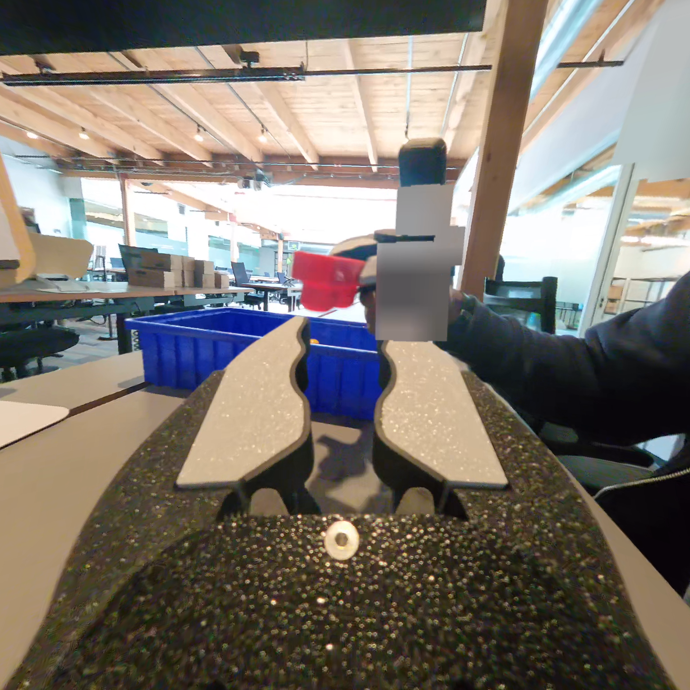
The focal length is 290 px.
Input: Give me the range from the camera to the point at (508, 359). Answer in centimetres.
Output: I'd estimate 37.0 cm.
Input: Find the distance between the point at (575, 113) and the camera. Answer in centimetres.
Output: Roughly 307.4 cm from the viewpoint.
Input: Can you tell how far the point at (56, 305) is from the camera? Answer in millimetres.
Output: It's about 1493 mm away.
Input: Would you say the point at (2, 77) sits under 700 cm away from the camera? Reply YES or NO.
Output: YES
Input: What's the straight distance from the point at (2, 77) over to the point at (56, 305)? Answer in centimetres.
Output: approx 470.9 cm
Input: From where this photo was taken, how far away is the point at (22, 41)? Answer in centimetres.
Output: The point at (22, 41) sits about 208.7 cm away.
